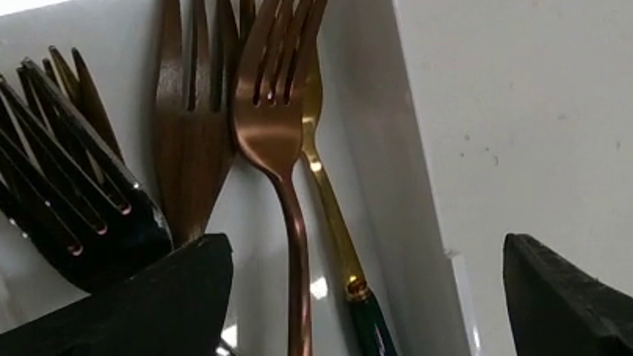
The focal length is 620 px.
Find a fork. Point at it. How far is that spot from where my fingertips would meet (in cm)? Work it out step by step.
Where the fingertips would meet: pixel (362, 246), depth ≈ 14.9 cm
Fork: pixel (77, 203), depth ≈ 13.7 cm
Ahead = object depth - fingertip depth = 13.7 - 14.9 = -1.2 cm
Right of the fingertips ≈ -6.4 cm
Down from the fingertips ≈ -1.1 cm
Total distance = sqrt(ahead^2 + right^2 + down^2) = sqrt((-1.2)^2 + (-6.4)^2 + (-1.1)^2) = 6.6 cm
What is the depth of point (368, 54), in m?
0.175
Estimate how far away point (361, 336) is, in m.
0.195
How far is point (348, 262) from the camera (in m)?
0.189
